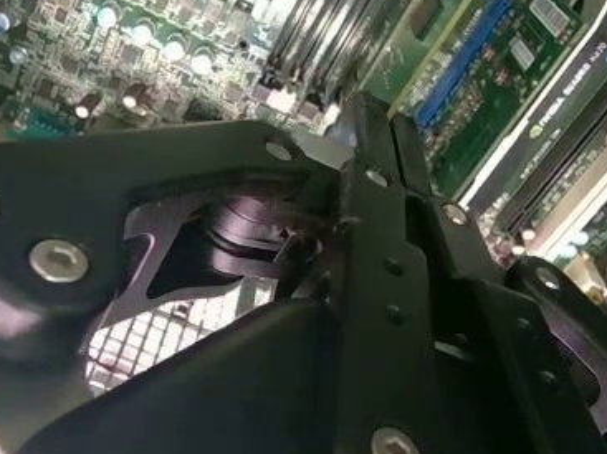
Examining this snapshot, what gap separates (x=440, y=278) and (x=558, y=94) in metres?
0.112

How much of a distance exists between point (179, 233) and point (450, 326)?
0.048 m

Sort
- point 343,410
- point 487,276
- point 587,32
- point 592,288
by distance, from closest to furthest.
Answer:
point 343,410 < point 487,276 < point 587,32 < point 592,288

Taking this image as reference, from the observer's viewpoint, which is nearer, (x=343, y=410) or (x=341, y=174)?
(x=343, y=410)

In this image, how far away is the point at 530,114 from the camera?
0.202 metres

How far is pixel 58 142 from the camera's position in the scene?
9.2 centimetres

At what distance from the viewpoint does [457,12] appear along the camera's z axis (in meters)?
0.251

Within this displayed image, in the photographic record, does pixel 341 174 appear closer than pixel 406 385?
No

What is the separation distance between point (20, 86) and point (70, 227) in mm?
234

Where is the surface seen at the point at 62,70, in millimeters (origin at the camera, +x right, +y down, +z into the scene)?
(-103, -67, 279)

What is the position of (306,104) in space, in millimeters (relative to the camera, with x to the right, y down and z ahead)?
(1, -49, 260)

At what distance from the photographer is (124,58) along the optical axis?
27.4cm

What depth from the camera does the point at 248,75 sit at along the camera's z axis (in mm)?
275

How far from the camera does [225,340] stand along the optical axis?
81mm

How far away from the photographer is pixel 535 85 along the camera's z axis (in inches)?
7.73

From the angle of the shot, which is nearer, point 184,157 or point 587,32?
point 184,157

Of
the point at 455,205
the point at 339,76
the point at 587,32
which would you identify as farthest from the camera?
the point at 339,76

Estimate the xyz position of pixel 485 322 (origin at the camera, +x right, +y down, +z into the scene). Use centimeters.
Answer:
(2.6, 1.4, 9.6)

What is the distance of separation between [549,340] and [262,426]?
47 mm

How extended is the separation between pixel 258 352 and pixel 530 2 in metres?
0.191

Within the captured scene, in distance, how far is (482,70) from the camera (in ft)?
0.781

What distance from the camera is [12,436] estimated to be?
6.7 centimetres

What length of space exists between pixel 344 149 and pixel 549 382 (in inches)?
2.80
